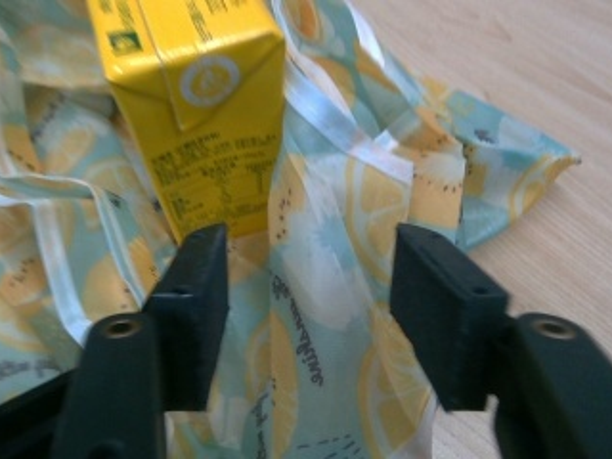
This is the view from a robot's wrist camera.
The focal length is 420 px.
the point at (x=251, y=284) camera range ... 6.6 in
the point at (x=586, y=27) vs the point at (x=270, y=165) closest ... the point at (x=270, y=165)
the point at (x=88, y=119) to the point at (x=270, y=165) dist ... 4.5 in
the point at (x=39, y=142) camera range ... 7.2 in
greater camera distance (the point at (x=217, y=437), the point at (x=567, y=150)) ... the point at (x=567, y=150)
